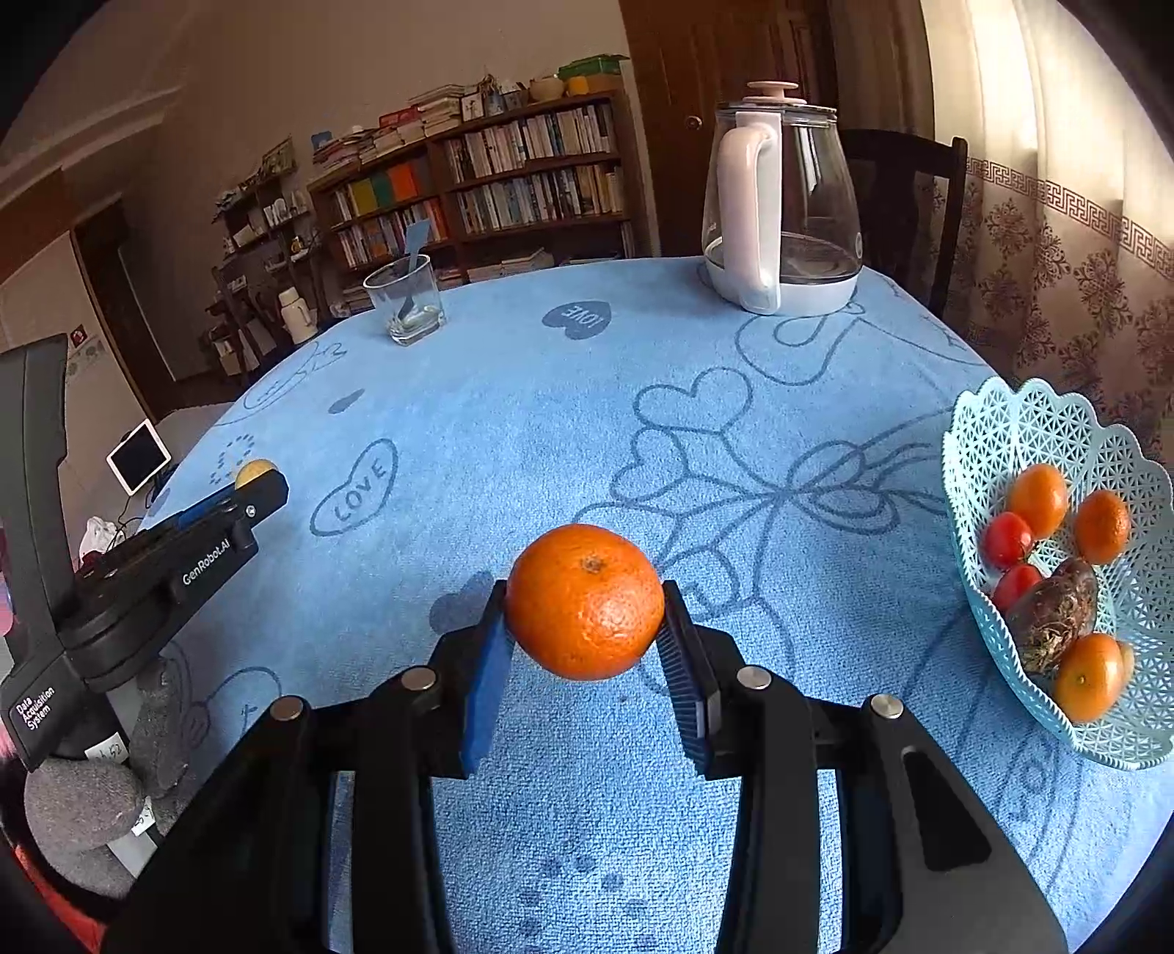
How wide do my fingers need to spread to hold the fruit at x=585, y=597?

About 3.6 cm

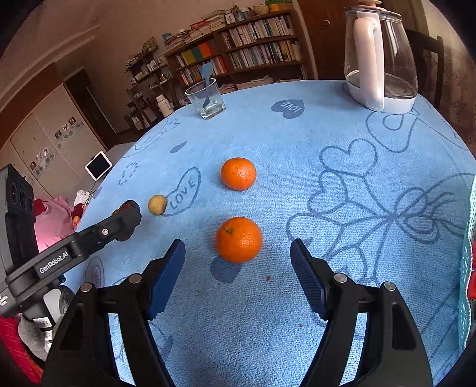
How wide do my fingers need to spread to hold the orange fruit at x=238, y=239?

About 3.8 cm

